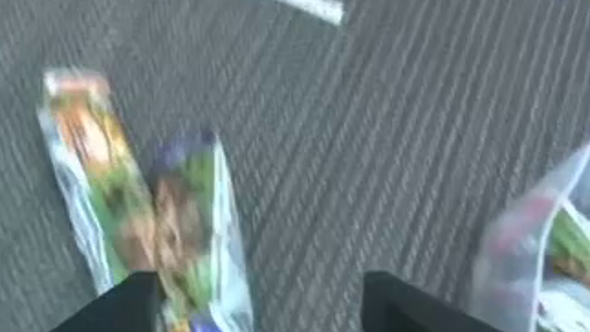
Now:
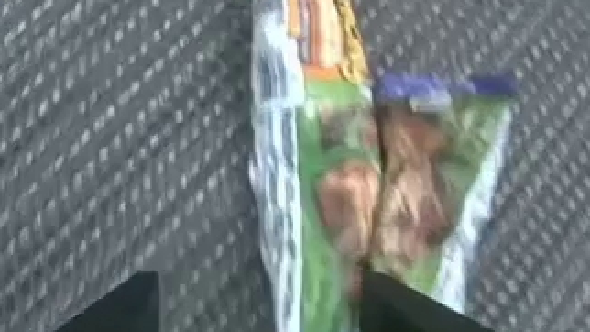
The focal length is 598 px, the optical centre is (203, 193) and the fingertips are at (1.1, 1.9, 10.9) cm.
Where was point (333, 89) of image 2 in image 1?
[109, 174]
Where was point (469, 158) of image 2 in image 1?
[203, 184]
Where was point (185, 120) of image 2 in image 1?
[30, 226]
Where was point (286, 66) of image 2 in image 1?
[74, 171]
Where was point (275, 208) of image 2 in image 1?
[94, 261]
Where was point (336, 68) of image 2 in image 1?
[108, 161]
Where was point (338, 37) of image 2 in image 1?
[103, 141]
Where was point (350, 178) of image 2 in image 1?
[133, 226]
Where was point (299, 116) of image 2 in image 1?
[91, 199]
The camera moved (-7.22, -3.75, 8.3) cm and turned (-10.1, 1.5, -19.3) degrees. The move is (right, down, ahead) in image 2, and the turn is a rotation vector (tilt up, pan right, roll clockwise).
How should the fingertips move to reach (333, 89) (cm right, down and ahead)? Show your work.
Same point in image 1: (109, 174)
Lens distortion: small
Without the rotation = (109, 174) rotated by (10.1, -1.5, 19.3) degrees = (120, 34)
Parallax in x = 120 - 333 = -213 px
Pixels from centre = 120 - 203 = -83 px
Depth = (focal length * move right - pixels from centre * move ahead) / parallax = (598 * (-7.22) - (-83) * 8.3) / (-213) = (-4317.56 - (-688.9)) / (-213) = -3628.66 / (-213) = 17.0 cm
Right of the camera = (x - centre x) * depth / focal length = (333 - 203) * 17.0 / 598 = 3.7 cm
Down from the camera = (y - centre y) * depth / focal length = (89 - 193) * 17.0 / 598 = -3.0 cm
From the fingertips = (right, down, depth) - fingertips = (3.7, -3.0, 17.0) - (1.1, 1.9, 10.9) = (2.6, -4.9, 6.1) cm
Between the fingers? no
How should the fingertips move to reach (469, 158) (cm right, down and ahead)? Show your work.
Same point in image 1: (203, 184)
Lens distortion: small
Without the rotation = (203, 184) rotated by (10.1, -1.5, 19.3) degrees = (208, 77)
Parallax in x = 208 - 469 = -261 px
Pixels from centre = 208 - 203 = 5 px
Depth = (focal length * move right - pixels from centre * move ahead) / parallax = (598 * (-7.22) - 5 * 8.3) / (-261) = (-4317.56 - 41.5) / (-261) = -4359.06 / (-261) = 16.7 cm
Right of the camera = (x - centre x) * depth / focal length = (469 - 203) * 16.7 / 598 = 7.4 cm
Down from the camera = (y - centre y) * depth / focal length = (158 - 193) * 16.7 / 598 = -1.0 cm
From the fingertips = (right, down, depth) - fingertips = (7.4, -1.0, 16.7) - (1.1, 1.9, 10.9) = (6.3, -2.9, 5.8) cm
Between the fingers? no
